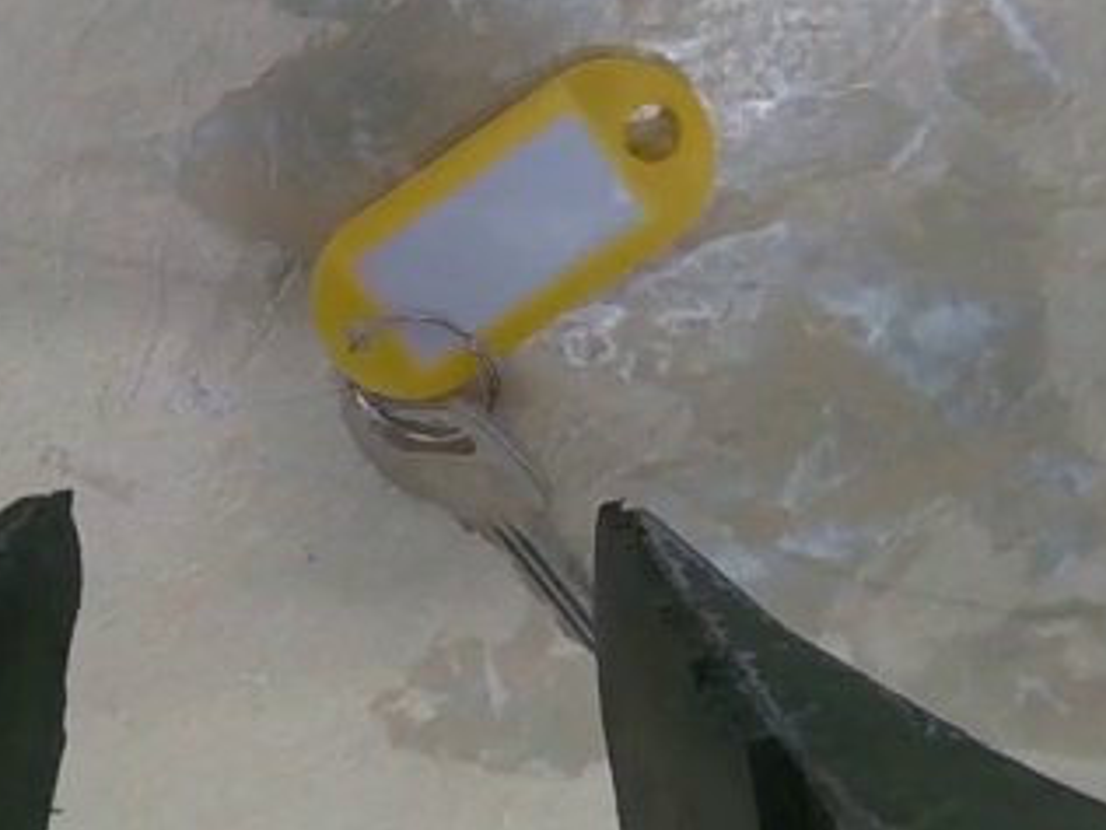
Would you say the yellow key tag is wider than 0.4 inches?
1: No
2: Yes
2: Yes
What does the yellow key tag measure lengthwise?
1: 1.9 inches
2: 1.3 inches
1: 1.9 inches
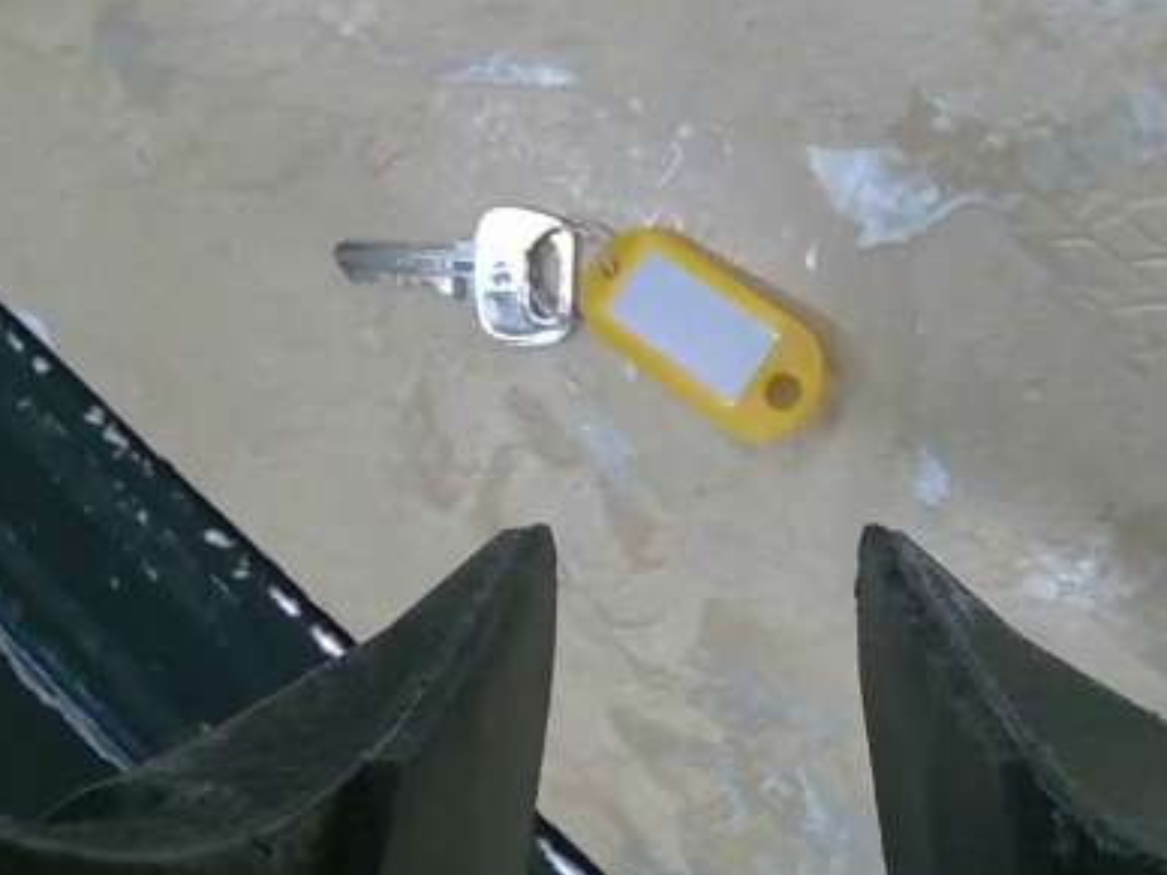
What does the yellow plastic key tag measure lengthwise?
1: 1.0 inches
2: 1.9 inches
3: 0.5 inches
2: 1.9 inches
